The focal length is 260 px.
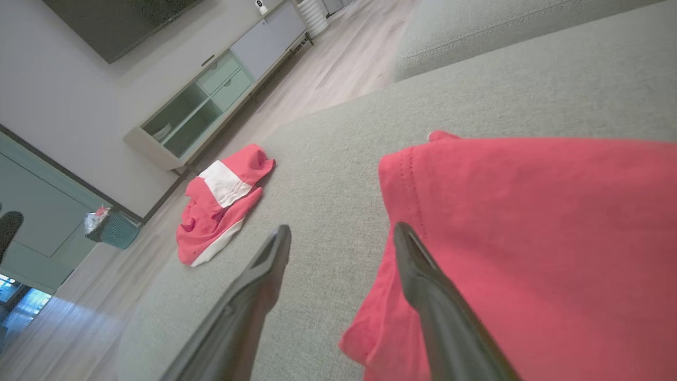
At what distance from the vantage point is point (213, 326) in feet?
0.214

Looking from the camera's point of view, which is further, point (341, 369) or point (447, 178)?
point (341, 369)

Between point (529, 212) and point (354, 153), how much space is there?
0.187 meters

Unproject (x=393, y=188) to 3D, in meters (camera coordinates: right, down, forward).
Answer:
(0.027, -0.011, 0.129)

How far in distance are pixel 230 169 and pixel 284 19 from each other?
9.205ft

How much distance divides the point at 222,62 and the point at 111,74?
76.3 centimetres

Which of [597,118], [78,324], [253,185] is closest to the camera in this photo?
[597,118]

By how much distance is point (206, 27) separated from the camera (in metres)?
2.264

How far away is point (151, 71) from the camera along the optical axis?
77.13 inches

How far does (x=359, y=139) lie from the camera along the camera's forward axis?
278 millimetres

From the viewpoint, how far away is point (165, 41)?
2.030 m

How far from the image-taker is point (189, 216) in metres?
0.389

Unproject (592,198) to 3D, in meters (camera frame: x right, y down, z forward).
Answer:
(0.082, -0.004, 0.081)

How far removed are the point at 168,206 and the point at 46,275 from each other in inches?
42.13

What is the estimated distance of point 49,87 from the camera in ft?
4.992

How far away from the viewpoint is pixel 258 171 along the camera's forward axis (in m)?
0.349

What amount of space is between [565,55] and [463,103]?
8.1cm

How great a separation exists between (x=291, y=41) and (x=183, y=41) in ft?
3.159

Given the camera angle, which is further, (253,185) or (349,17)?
(349,17)

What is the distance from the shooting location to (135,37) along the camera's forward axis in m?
1.810

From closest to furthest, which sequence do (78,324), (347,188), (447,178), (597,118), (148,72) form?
(447,178) → (597,118) → (347,188) → (78,324) → (148,72)

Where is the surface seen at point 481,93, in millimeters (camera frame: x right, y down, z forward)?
(121, -100, 219)

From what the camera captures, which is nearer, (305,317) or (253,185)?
(305,317)
